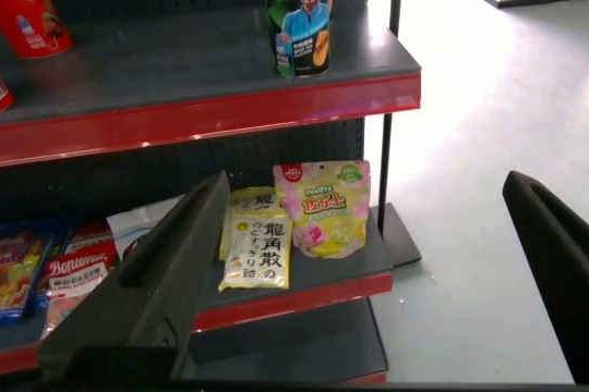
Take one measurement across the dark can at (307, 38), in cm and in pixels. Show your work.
Physical size: about 6.1 cm
Edge pixels: (271, 38), (328, 38)
Apparent size = 328 - 271 = 57 px
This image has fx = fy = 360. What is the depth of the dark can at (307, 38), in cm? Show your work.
Depth = focal length * physical size / apparent size = 360 * 6.1 / 57 = 38.5 cm
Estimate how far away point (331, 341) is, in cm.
103.0
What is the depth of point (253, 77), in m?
0.40
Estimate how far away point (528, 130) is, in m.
2.04
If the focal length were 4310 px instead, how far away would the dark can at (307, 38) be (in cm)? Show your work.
Depth = focal length * physical size / apparent size = 4310 * 6.1 / 57 = 461.2 cm
